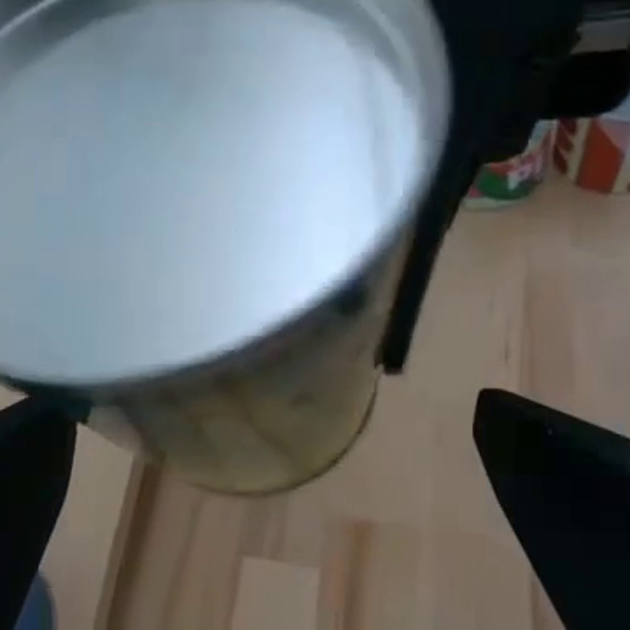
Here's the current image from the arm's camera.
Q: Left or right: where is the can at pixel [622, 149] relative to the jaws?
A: right
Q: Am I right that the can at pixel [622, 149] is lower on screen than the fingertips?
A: no
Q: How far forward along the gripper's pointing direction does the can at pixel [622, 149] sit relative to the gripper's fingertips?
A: 18.8 centimetres
